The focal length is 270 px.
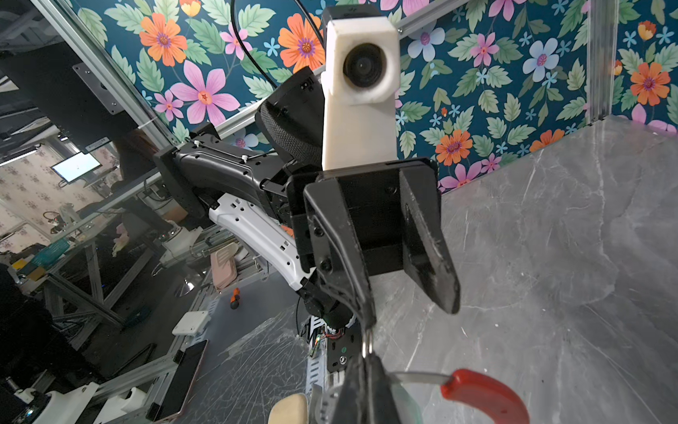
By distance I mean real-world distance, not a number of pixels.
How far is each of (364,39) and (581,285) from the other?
1.599 ft

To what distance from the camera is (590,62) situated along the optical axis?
0.623 meters

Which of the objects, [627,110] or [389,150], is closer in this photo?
[389,150]

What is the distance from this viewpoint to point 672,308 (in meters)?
0.313

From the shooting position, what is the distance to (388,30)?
5.11 inches

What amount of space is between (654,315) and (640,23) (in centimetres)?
57.7

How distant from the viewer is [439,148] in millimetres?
742

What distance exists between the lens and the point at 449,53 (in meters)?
0.631

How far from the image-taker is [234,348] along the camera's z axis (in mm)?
677

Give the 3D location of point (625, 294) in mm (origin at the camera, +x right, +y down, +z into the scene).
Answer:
(414, 112, 352)

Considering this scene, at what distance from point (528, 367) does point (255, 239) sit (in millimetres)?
449

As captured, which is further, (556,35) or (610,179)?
(556,35)

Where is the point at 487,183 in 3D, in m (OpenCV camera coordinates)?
(0.387, -0.068, 0.670)

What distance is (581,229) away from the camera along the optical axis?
0.456 metres

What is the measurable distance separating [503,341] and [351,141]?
39.8cm

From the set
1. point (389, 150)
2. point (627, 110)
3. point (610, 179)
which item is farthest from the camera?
point (627, 110)

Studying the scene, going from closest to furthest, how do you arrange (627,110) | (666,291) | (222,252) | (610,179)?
(666,291)
(610,179)
(627,110)
(222,252)

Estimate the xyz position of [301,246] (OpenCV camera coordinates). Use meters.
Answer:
(-0.025, 0.023, 0.194)

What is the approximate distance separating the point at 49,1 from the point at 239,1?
34.1cm

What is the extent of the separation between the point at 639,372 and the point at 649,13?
64.5 cm

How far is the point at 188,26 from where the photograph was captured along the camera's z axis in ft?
1.985

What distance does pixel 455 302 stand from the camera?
112 millimetres
